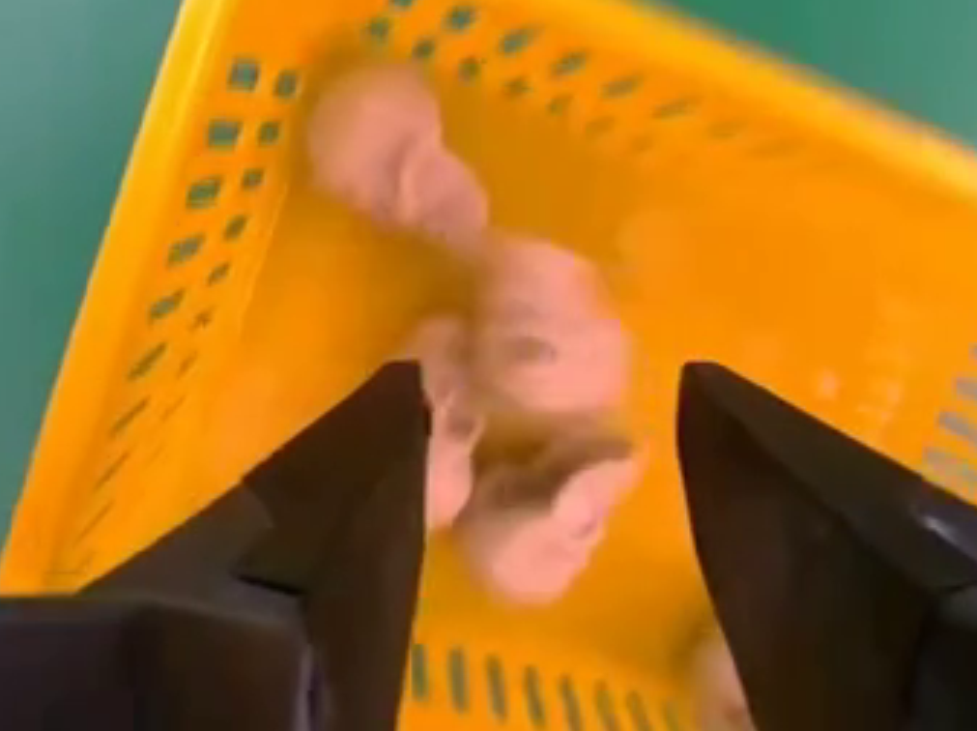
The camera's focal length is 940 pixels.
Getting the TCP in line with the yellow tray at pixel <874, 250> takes 5.7 centimeters right and 0.2 centimeters up.
